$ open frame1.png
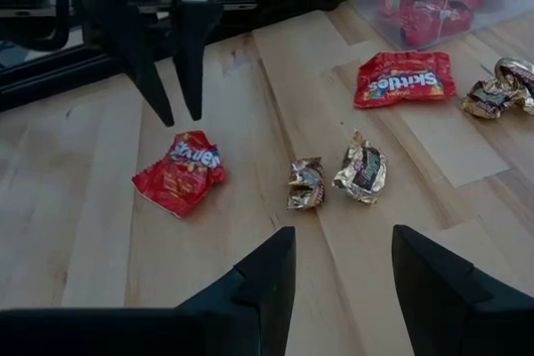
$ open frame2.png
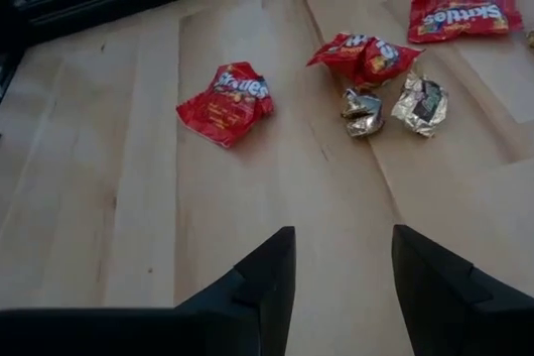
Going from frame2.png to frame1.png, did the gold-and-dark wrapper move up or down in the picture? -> Down.
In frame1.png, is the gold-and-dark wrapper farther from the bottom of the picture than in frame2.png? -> No.
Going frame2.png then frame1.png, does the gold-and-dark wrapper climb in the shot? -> No.
